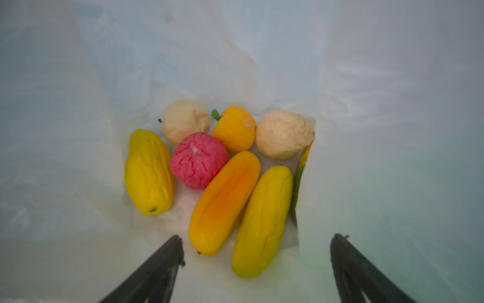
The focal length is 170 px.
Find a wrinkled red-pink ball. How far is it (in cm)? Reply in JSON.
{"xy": [200, 156], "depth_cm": 21.1}
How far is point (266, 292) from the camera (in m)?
0.176
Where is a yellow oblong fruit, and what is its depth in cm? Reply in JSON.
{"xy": [259, 236], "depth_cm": 17.5}
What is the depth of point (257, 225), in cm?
18.0
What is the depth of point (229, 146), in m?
0.246
